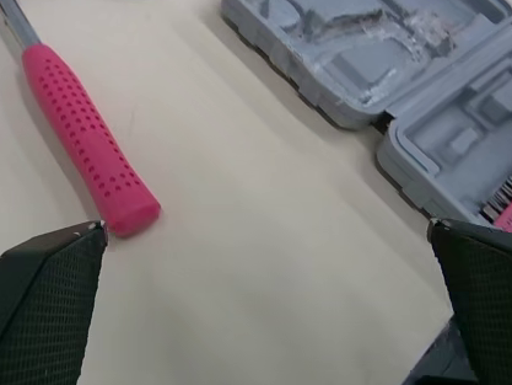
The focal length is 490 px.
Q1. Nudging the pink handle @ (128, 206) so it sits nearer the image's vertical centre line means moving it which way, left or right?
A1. Right

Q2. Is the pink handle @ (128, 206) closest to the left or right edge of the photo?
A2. Left

